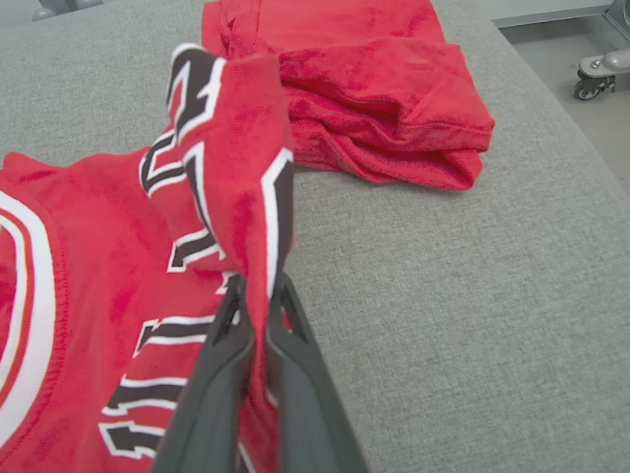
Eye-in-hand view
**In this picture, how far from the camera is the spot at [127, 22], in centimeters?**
Roughly 29.5 cm from the viewpoint.

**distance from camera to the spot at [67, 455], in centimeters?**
The camera is 13.7 cm from the spot at [67, 455].

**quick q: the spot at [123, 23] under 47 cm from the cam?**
yep

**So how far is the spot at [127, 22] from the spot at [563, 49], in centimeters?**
Somewhere around 79.0 cm.

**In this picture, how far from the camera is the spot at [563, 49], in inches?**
I'd say 30.0 in.

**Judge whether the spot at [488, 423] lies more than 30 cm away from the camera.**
nope

